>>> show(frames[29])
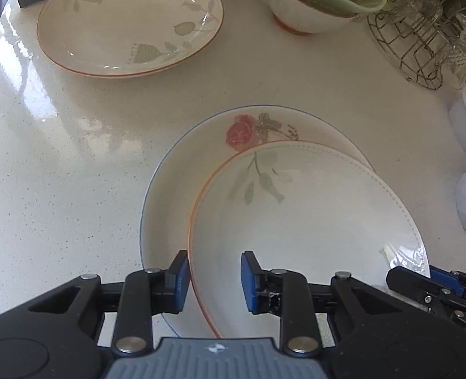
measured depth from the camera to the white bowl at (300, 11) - 0.250 metres
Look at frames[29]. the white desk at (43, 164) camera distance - 0.203 metres
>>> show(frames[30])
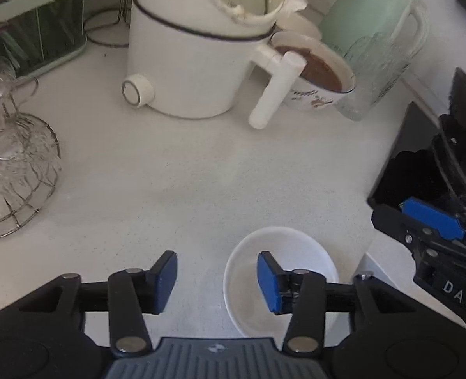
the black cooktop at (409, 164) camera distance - 0.475 metres
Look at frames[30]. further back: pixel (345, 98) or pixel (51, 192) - Pixel (345, 98)
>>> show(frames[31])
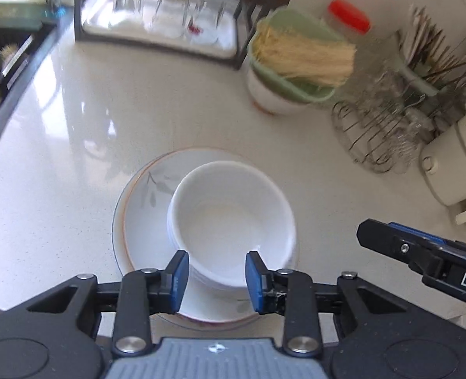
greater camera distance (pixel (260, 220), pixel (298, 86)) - Pixel (298, 86)
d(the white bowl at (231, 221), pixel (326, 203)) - 0.190 metres
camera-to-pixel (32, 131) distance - 0.306 metres
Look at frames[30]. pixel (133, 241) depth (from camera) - 0.268 metres
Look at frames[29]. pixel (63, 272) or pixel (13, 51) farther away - Pixel (13, 51)
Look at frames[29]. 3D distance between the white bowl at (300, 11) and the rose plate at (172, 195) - 0.219 metres
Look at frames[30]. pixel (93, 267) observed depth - 0.243 metres
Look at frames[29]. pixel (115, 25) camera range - 0.253 metres
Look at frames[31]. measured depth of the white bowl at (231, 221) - 0.302 metres
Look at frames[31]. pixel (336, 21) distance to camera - 0.456 metres
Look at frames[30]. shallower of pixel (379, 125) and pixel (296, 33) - Pixel (296, 33)
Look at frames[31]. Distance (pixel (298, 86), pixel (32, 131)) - 0.367 metres
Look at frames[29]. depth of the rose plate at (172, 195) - 0.194 metres
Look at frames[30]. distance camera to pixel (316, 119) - 0.449 metres
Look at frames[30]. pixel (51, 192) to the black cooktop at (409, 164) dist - 0.560 metres
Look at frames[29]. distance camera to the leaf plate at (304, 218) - 0.220 metres
